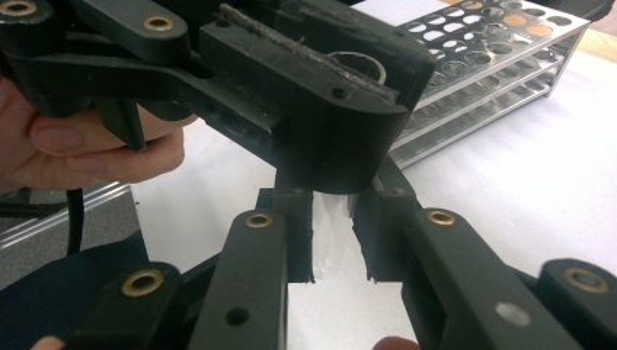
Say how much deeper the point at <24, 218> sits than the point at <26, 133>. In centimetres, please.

The depth of the point at <24, 218> minus the depth of the point at <26, 133> comes out to 103.0 centimeters.

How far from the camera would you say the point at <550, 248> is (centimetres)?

The estimated depth of the point at <550, 248> from the camera is 21.5 centimeters.

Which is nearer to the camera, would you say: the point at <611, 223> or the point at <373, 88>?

Between the point at <611, 223> and the point at <373, 88>, the one that comes first in depth is the point at <373, 88>.

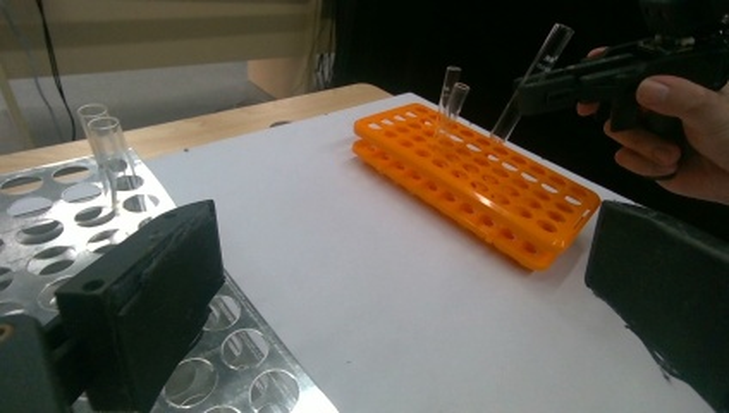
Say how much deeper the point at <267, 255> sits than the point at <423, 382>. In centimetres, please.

The depth of the point at <267, 255> minus the depth of the point at <423, 382> comes out to 6.0 centimeters.

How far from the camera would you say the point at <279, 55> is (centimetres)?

The estimated depth of the point at <279, 55> from the camera is 173.7 centimeters.

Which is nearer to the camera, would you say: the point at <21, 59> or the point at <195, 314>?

Between the point at <21, 59> and the point at <195, 314>, the one that comes first in depth is the point at <195, 314>.

